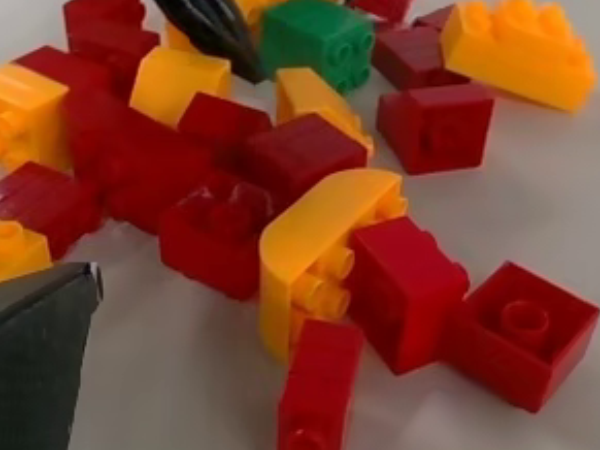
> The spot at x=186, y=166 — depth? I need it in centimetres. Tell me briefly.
Around 26.0 centimetres.
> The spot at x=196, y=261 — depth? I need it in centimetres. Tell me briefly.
Around 24.5 centimetres.
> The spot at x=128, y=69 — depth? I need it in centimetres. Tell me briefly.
Around 30.3 centimetres.
